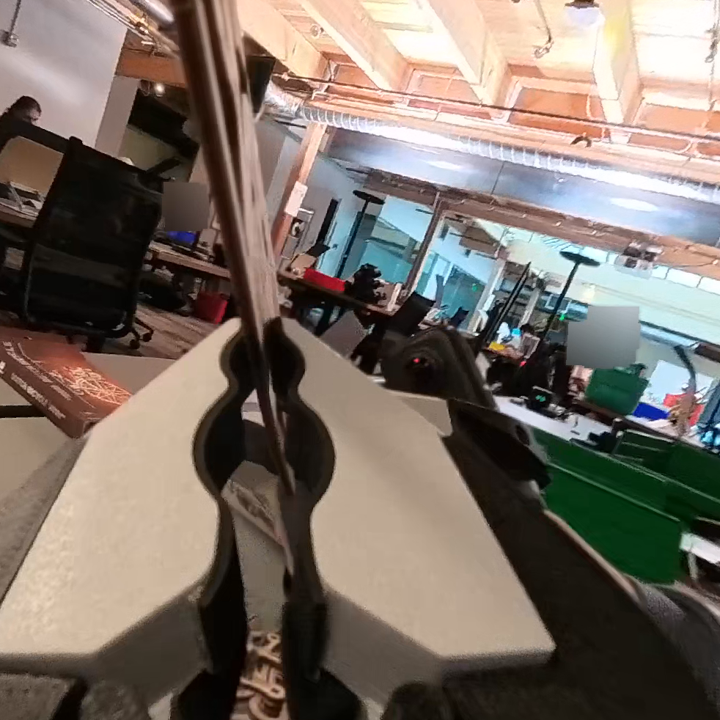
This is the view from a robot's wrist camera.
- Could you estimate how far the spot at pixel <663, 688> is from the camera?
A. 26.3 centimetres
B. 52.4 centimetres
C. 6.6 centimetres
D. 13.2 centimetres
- C
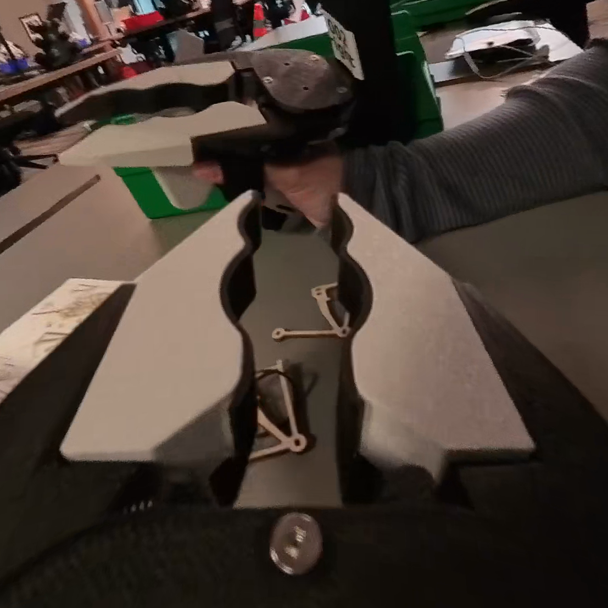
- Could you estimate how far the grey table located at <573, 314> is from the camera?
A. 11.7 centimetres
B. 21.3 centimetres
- B
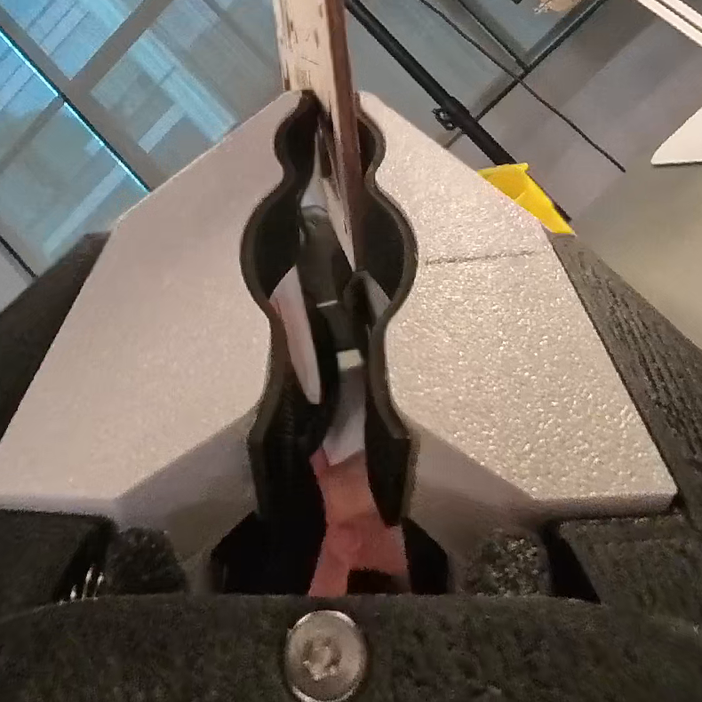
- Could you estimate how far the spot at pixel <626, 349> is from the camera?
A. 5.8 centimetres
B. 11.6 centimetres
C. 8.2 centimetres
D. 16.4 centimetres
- C
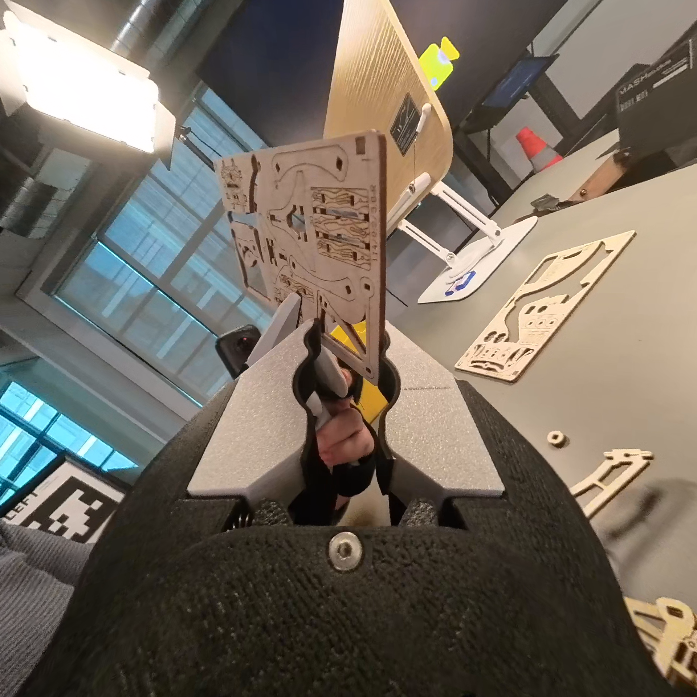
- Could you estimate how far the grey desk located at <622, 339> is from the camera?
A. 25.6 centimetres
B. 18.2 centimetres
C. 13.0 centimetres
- B
